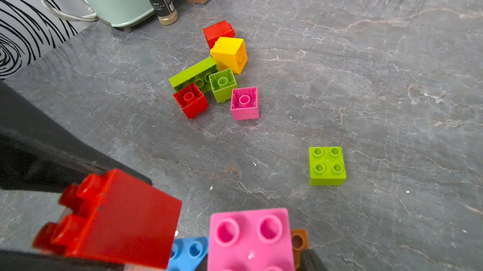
Measured across, the green brick seen at 324,157 comes to three centimetres.
To grasp the lime brick seen at 223,82, the gripper must open about three centimetres.
The estimated depth of the green brick seen at 324,157 from the camera is nineteen centimetres.
Of the blue brick seen at 190,249 and the pink brick seen at 251,265, the more remote from the camera is the blue brick.
